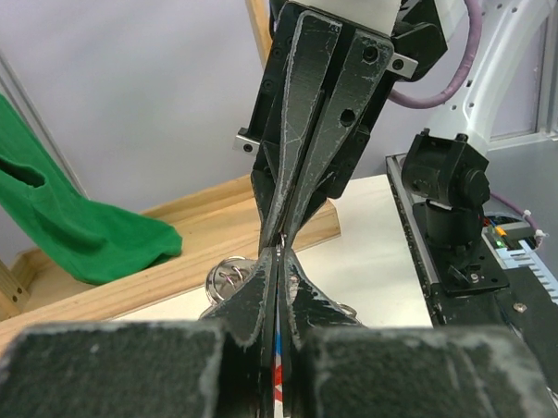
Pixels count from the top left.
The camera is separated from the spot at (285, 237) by 16.9 cm.
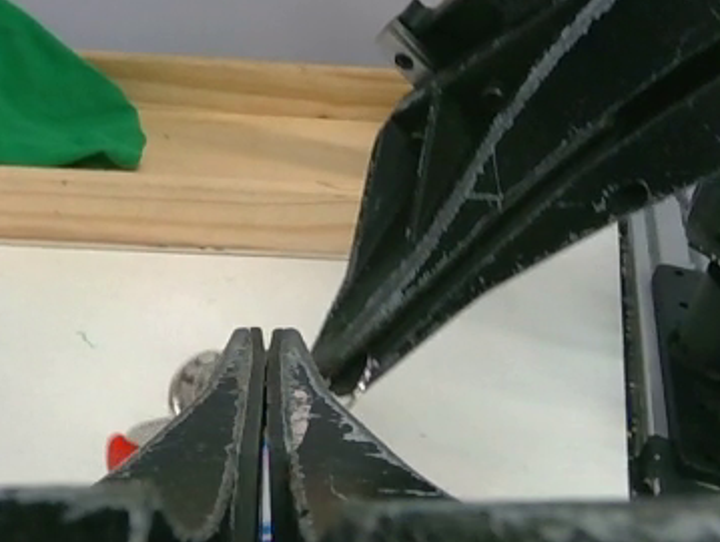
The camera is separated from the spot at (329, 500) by 7.4 cm.
